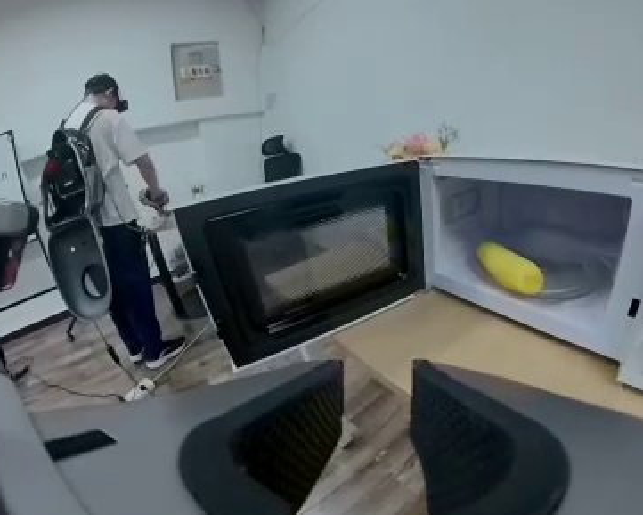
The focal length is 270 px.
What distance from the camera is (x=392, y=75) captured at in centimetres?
122.9

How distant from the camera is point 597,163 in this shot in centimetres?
17.2

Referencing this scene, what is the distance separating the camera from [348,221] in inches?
15.22

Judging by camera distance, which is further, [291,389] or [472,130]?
[472,130]

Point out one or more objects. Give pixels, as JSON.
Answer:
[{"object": "person", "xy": [107, 220]}]

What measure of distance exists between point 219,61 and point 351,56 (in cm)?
160.7

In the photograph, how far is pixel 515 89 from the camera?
0.752 metres

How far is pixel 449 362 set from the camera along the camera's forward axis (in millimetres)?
328

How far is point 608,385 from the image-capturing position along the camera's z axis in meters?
0.198

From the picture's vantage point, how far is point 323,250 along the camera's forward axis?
1.279 feet

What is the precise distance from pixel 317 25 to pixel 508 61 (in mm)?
1493

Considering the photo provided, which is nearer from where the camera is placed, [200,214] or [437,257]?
[200,214]

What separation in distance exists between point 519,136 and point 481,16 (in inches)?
21.62

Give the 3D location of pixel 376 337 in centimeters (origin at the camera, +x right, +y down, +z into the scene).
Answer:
(8.3, 12.6, 40.8)

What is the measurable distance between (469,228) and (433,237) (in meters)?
0.145

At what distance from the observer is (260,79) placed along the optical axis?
251.5cm

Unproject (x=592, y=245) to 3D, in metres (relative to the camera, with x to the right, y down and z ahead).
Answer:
(0.528, -0.012, 0.367)

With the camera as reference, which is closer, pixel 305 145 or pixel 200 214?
pixel 200 214
